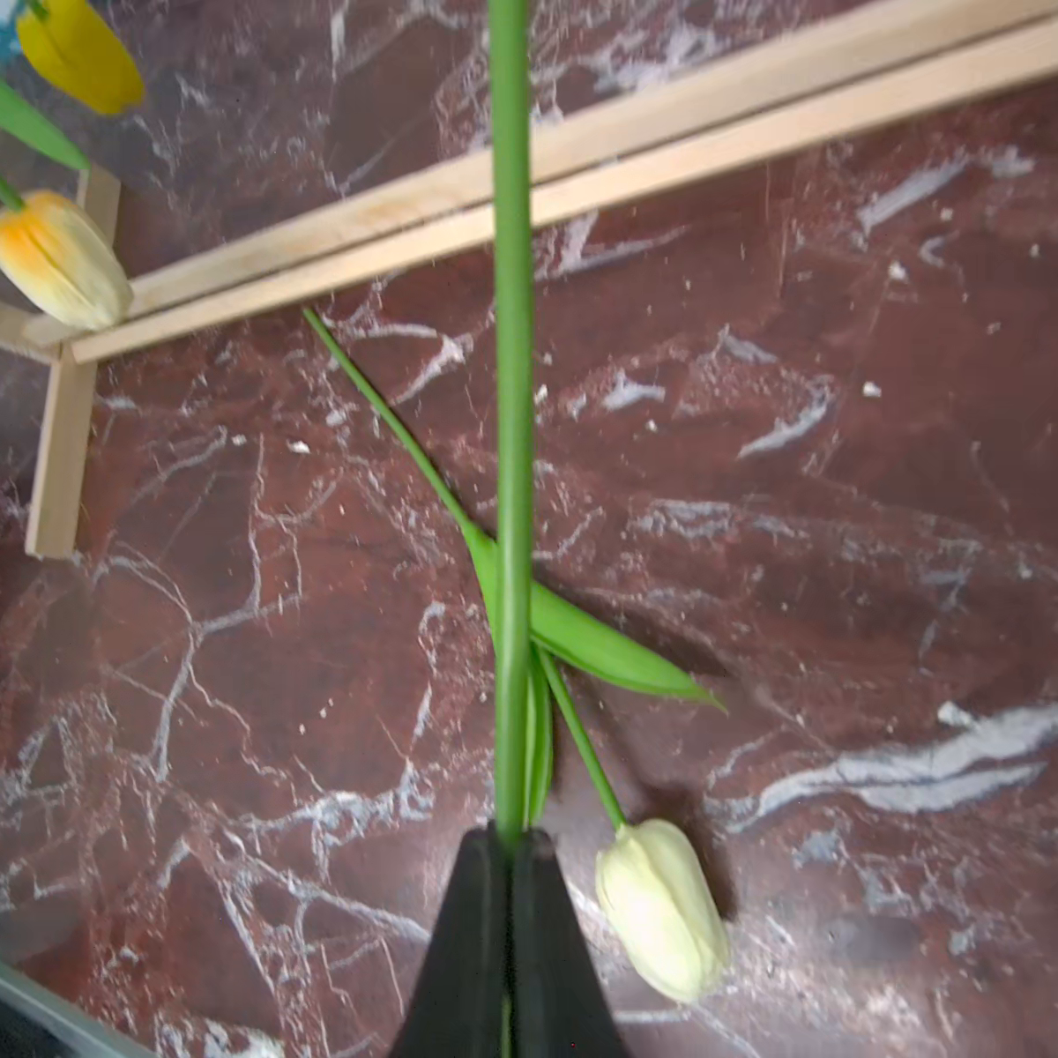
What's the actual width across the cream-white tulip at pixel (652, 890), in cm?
3.1 centimetres.
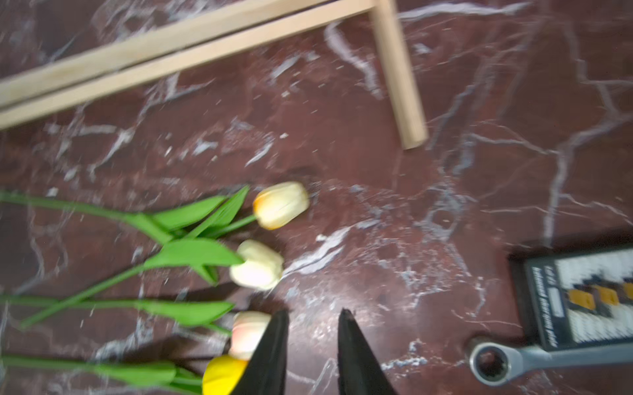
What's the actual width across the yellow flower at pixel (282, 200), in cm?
3.1 centimetres.
